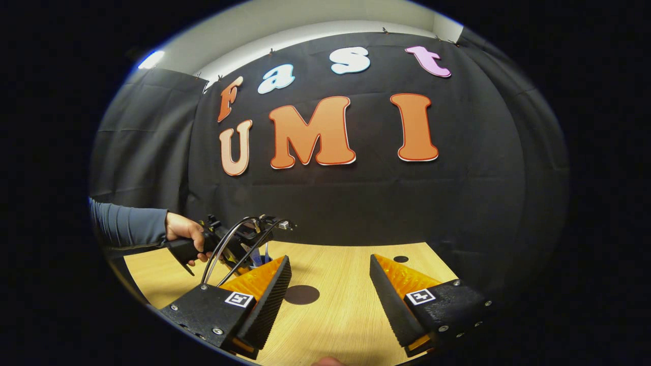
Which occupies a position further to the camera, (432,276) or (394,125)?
(394,125)

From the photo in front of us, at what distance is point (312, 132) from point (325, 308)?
2.142ft

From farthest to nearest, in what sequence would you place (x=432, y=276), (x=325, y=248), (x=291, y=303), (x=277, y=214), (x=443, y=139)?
(x=277, y=214)
(x=325, y=248)
(x=443, y=139)
(x=432, y=276)
(x=291, y=303)

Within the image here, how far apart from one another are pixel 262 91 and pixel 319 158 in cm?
56.1

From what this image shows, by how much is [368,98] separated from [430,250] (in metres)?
0.697

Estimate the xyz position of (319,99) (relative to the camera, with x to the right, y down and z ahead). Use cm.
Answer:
(-3.7, -42.5, 57.6)

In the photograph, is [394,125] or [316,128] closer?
[394,125]

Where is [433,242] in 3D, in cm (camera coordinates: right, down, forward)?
(44.1, 25.5, 53.7)

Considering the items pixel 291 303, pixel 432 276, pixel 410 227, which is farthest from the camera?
pixel 410 227

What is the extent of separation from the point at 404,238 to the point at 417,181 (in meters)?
0.266

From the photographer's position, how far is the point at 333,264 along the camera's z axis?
50.1cm

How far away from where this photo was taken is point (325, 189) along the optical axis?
631 millimetres

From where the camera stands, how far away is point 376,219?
0.597 m

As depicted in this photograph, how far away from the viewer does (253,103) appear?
679mm

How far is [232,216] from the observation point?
0.819 metres

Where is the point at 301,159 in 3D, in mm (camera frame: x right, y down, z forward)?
(-109, -134, 636)

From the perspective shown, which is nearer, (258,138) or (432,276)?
(432,276)

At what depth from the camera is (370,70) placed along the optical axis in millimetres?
493

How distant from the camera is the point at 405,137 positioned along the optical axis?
0.504m

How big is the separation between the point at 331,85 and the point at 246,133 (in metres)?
0.491

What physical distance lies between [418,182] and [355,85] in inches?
19.75

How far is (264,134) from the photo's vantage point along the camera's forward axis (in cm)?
67.1

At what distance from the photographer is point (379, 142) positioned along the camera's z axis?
0.537 m
